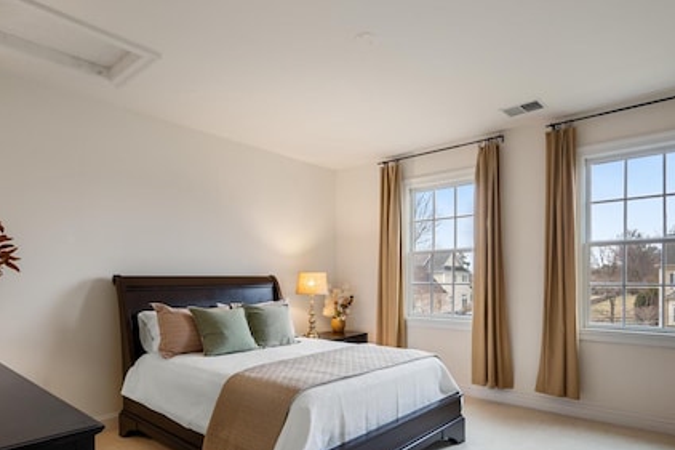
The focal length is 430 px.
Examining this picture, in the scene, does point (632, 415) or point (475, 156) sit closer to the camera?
point (632, 415)

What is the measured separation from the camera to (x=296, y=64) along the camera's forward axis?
312cm

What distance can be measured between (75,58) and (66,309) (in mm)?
1845

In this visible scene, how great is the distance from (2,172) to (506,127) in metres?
4.21

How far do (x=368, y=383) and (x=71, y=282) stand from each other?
2.52m

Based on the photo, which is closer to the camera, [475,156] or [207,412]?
[207,412]

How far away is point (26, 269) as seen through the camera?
3.27 m

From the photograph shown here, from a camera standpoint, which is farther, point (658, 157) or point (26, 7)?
point (658, 157)

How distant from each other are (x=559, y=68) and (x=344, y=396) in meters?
2.67

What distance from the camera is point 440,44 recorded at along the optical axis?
2820mm

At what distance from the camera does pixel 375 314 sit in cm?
522

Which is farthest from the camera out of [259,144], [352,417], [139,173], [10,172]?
[259,144]

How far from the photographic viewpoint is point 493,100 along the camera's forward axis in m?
3.64

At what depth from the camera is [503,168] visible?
4.31 meters

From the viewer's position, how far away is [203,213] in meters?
4.39

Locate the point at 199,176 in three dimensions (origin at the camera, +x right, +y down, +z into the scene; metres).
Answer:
(-1.35, -0.45, 4.40)

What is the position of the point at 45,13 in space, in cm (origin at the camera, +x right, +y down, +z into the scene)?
(-160, -114, 259)

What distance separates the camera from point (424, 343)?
15.6 feet

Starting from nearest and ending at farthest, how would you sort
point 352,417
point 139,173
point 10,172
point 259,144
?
point 352,417
point 10,172
point 139,173
point 259,144

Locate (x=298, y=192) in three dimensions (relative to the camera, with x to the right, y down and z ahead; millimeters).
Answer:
(-459, -364, 5330)

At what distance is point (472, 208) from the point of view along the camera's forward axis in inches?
182

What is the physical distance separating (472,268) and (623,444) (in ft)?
6.61

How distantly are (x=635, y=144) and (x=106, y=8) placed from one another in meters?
3.94
